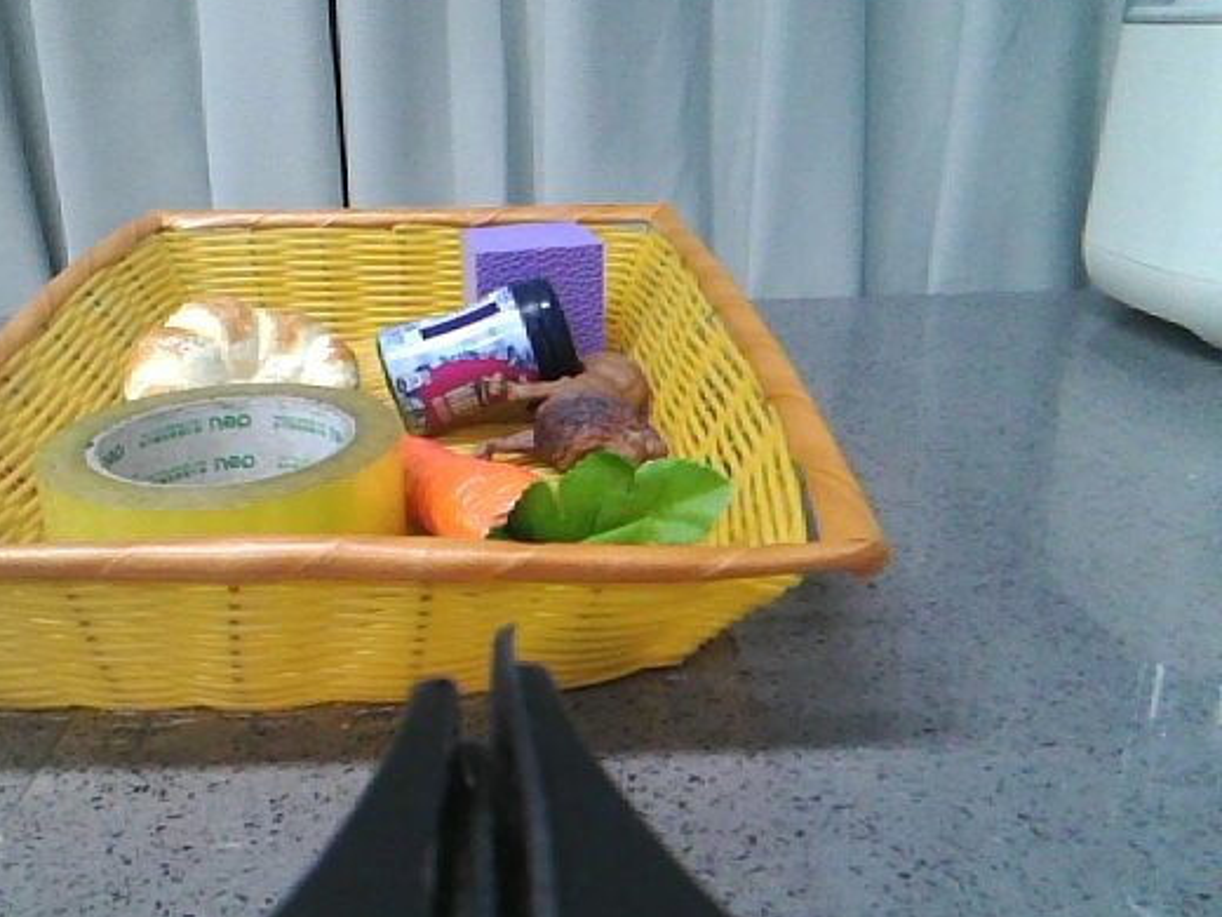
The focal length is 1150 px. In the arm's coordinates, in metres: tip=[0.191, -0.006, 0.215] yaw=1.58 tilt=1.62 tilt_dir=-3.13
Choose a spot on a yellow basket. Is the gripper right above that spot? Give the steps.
Yellow basket: pixel (309, 614)
Going straight down, the gripper lands: below the image
Gap right in the image: about -0.047 m
Gap up in the image: about 0.157 m
Image right, in the arm's axes = (cos(yaw), sin(yaw)) = (cos(1.58), sin(1.58)) = (-0.009, 1.000)
Image up, in the arm's axes = (-sin(yaw), cos(yaw)) = (-1.000, -0.009)
Move = gap right * image right + gap up * image up = -0.047 * (-0.009, 1.000) + 0.157 * (-1.000, -0.009) = (-0.157, -0.048) m
Target = tip + move = (0.191, -0.006) + (-0.157, -0.048) = (0.034, -0.054) m
Distance to move = sqrt((-0.157)^2 + (-0.048)^2) = 0.164 m
Lined up (within 0.02 m)? 0.164 >= 0.02, so no
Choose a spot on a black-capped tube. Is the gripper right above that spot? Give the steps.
Black-capped tube: pixel (475, 367)
Going straight down, the gripper lands: below the image
Gap right in the image: about -0.005 m
Gap up in the image: about 0.360 m
Image right, in the arm's axes = (cos(yaw), sin(yaw)) = (cos(1.58), sin(1.58)) = (-0.009, 1.000)
Image up, in the arm's axes = (-sin(yaw), cos(yaw)) = (-1.000, -0.009)
Move = gap right * image right + gap up * image up = -0.005 * (-0.009, 1.000) + 0.360 * (-1.000, -0.009) = (-0.360, -0.008) m
Target = tip + move = (0.191, -0.006) + (-0.360, -0.008) = (-0.169, -0.014) m
Distance to move = sqrt((-0.360)^2 + (-0.008)^2) = 0.360 m
Lined up (within 0.02 m)? 0.360 >= 0.02, so no
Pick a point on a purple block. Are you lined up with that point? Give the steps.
Purple block: pixel (534, 273)
Going straight down, the gripper lands: below the image
Gap right in the image: about 0.024 m
Gap up in the image: about 0.420 m
Image right, in the arm's axes = (cos(yaw), sin(yaw)) = (cos(1.58), sin(1.58)) = (-0.009, 1.000)
Image up, in the arm's axes = (-sin(yaw), cos(yaw)) = (-1.000, -0.009)
Move = gap right * image right + gap up * image up = 0.024 * (-0.009, 1.000) + 0.420 * (-1.000, -0.009) = (-0.420, 0.020) m
Target = tip + move = (0.191, -0.006) + (-0.420, 0.020) = (-0.229, 0.014) m
Distance to move = sqrt((-0.420)^2 + 0.020^2) = 0.420 m
Lined up (within 0.02 m)? 0.420 >= 0.02, so no
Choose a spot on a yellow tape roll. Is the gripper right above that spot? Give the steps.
Yellow tape roll: pixel (224, 464)
Going straight down, the gripper lands: below the image
Gap right in the image: about -0.092 m
Gap up in the image: about 0.276 m
Image right, in the arm's axes = (cos(yaw), sin(yaw)) = (cos(1.58), sin(1.58)) = (-0.009, 1.000)
Image up, in the arm's axes = (-sin(yaw), cos(yaw)) = (-1.000, -0.009)
Move = gap right * image right + gap up * image up = -0.092 * (-0.009, 1.000) + 0.276 * (-1.000, -0.009) = (-0.275, -0.094) m
Target = tip + move = (0.191, -0.006) + (-0.275, -0.094) = (-0.084, -0.100) m
Distance to move = sqrt((-0.275)^2 + (-0.094)^2) = 0.291 m
Lined up (within 0.02 m)? 0.291 >= 0.02, so no
